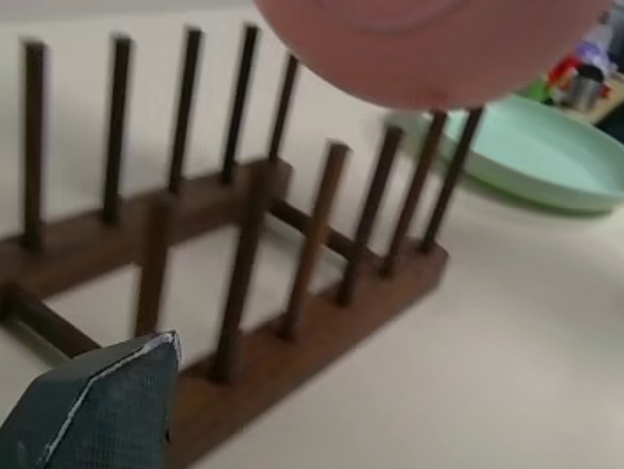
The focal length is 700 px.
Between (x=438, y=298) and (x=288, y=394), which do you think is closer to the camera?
(x=288, y=394)

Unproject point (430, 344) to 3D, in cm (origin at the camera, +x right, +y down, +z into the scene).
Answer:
(5.1, 4.8, 29.8)

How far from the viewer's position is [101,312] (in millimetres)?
271

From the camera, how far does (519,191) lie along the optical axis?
47.2 centimetres

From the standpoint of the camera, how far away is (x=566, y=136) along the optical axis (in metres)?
0.606

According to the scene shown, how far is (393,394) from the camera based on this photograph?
0.264m

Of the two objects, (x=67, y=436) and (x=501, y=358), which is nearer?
(x=67, y=436)

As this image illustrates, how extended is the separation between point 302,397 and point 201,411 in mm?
47

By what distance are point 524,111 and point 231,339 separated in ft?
1.563

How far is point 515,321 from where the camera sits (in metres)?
0.332

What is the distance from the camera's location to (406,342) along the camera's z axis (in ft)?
0.969

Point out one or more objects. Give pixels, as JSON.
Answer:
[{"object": "rack", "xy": [429, 198]}]

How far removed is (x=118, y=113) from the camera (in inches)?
11.09

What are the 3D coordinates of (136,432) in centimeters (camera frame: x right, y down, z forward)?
(-2.1, 2.4, 8.5)

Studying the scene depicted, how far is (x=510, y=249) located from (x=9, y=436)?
0.364m

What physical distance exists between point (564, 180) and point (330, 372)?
1.102 feet

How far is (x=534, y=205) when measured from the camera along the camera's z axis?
1.562 ft

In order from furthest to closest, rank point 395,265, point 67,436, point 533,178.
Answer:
1. point 533,178
2. point 395,265
3. point 67,436
